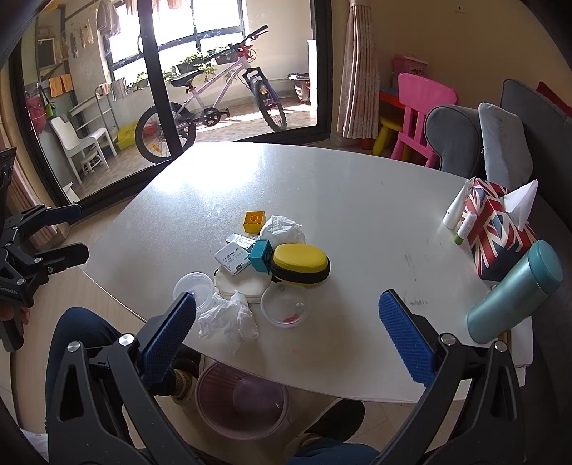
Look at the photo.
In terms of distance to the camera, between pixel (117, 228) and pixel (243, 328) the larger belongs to pixel (117, 228).
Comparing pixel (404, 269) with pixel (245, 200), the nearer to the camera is pixel (404, 269).
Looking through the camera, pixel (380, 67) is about 110.1 cm away.
